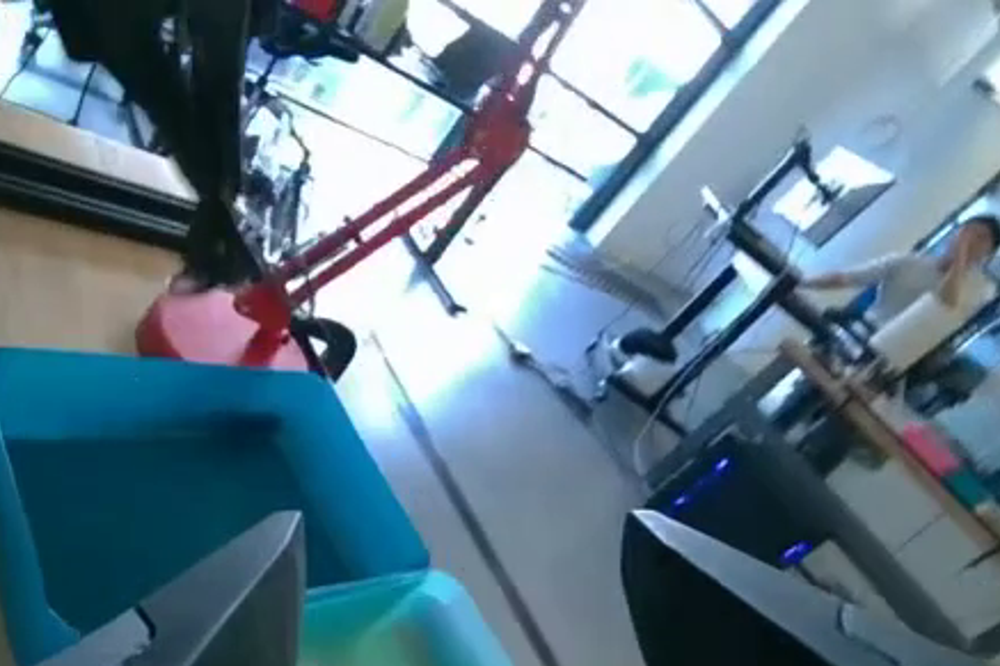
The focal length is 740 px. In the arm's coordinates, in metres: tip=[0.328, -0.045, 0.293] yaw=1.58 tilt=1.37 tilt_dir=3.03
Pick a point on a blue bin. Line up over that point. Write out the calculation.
Blue bin: at (133, 454)
Spot straight below the gripper: below the picture
Offset right in the picture ≈ -0.053 m
Offset up in the picture ≈ 0.326 m
Picture right, in the arm's axes = (cos(yaw), sin(yaw)) = (cos(1.58), sin(1.58)) = (-0.009, 1.000)
Picture up, in the arm's axes = (-sin(yaw), cos(yaw)) = (-1.000, -0.009)
Move = offset right × picture right + offset up × picture up = -0.053 × (-0.009, 1.000) + 0.326 × (-1.000, -0.009) = (-0.326, -0.056) m
Target = tip + move = (0.328, -0.045) + (-0.326, -0.056) = (0.002, -0.101) m
Length of the move = √((-0.326)² + (-0.056)²) = 0.331 m
Lined up already (within 0.02 m)? 0.331 ≥ 0.02, so no
